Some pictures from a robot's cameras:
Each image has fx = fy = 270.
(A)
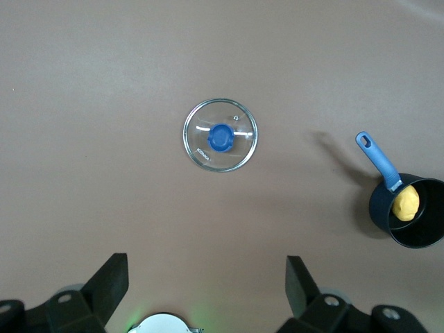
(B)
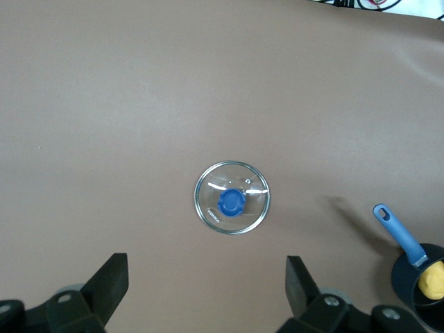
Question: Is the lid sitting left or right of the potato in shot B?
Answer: left

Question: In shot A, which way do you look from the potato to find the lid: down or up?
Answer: up

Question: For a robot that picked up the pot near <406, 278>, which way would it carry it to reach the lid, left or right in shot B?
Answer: left

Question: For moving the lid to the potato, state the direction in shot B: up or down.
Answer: down

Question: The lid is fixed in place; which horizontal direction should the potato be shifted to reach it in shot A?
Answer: left

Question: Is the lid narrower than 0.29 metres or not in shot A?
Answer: yes

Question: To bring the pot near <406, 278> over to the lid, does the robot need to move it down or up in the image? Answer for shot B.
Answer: up

